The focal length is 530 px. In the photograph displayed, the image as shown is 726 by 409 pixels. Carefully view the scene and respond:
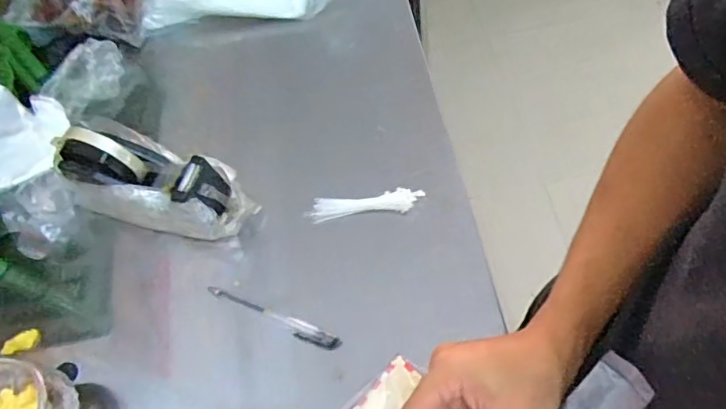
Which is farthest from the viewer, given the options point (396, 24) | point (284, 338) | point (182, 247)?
point (396, 24)

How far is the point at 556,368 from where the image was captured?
1.134ft

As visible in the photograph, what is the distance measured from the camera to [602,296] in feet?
1.171

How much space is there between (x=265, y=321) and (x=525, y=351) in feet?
0.834

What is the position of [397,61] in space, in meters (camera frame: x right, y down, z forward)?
(0.060, -0.246, 0.907)

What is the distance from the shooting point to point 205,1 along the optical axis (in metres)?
0.714

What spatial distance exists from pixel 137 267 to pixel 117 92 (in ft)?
0.872

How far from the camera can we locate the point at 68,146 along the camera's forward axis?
51.8 cm

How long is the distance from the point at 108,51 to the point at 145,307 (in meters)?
0.364

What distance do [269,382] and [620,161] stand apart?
34.8cm

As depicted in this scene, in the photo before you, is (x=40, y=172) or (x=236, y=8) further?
(x=236, y=8)

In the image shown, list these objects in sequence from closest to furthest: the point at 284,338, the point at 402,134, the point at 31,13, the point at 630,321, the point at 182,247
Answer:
the point at 630,321
the point at 284,338
the point at 182,247
the point at 31,13
the point at 402,134

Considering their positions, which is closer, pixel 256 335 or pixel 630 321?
pixel 630 321

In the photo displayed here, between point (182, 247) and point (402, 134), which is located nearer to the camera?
point (182, 247)

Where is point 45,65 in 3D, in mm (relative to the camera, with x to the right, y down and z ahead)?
(-434, -189, 723)

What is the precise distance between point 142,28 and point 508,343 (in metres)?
0.657

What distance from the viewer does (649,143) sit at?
374 mm

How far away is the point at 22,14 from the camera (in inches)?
28.05

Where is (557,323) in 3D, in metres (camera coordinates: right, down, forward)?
(0.132, 0.081, 0.358)

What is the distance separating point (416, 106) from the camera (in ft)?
3.322

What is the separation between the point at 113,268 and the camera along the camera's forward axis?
0.613 metres

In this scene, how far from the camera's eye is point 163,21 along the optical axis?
735 millimetres

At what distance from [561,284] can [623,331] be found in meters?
0.048
